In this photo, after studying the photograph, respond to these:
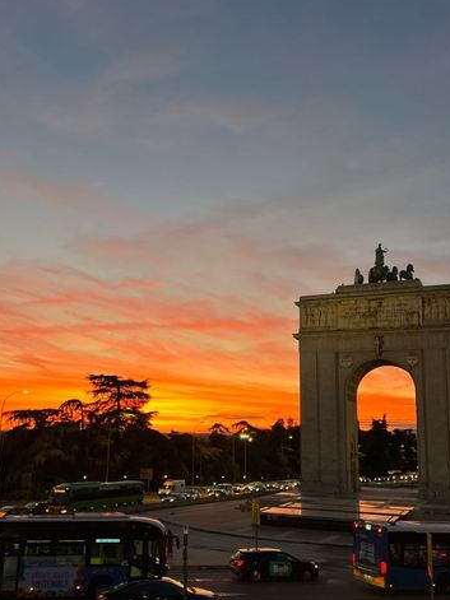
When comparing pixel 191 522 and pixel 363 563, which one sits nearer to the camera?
pixel 363 563

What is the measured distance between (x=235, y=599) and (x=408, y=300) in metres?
48.8

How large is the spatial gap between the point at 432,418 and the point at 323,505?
14.8 m

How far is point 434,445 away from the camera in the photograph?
2497 inches

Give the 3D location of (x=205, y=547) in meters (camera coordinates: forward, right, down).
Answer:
(37.36, -1.08, 13.97)

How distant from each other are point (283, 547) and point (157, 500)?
134 ft

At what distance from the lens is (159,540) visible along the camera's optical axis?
23845 mm

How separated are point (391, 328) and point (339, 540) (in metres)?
30.8

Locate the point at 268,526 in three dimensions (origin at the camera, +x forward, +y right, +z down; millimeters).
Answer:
(47437, 3106, 16237)

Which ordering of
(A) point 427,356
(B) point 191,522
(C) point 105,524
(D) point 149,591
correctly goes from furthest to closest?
(A) point 427,356
(B) point 191,522
(C) point 105,524
(D) point 149,591

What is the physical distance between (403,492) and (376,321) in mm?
23003

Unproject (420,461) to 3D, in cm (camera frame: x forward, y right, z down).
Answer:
(6434, 1878, 1561)

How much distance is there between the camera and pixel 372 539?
25205 millimetres

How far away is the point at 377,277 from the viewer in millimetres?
70472

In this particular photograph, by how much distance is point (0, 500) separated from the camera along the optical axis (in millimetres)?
74769

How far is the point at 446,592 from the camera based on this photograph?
25.0 meters

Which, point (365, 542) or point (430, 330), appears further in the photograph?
point (430, 330)

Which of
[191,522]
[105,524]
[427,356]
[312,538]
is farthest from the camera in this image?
[427,356]

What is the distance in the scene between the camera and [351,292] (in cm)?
6929

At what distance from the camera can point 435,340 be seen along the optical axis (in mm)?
65638

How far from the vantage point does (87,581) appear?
22.5 meters

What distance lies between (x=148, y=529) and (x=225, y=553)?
41.8ft
